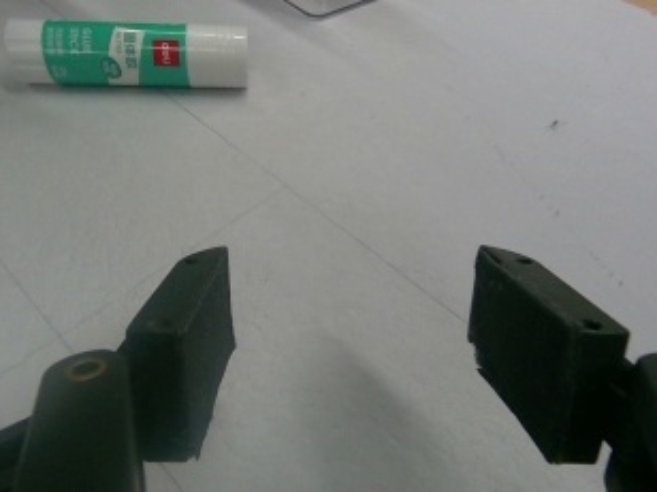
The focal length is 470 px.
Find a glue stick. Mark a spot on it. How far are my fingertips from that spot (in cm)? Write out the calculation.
Where the fingertips would meet: at (347, 282), depth ≈ 11.2 cm
Glue stick: at (60, 52), depth ≈ 18.6 cm
Ahead = object depth - fingertip depth = 18.6 - 11.2 = 7.4 cm
Right of the fingertips ≈ -11.0 cm
Down from the fingertips ≈ -8.9 cm
Straight-line distance = sqrt(ahead^2 + right^2 + down^2) = sqrt(7.4^2 + (-11.0)^2 + (-8.9)^2) = 16.0 cm
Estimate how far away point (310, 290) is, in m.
0.153
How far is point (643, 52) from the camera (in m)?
0.274
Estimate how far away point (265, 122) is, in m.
0.201
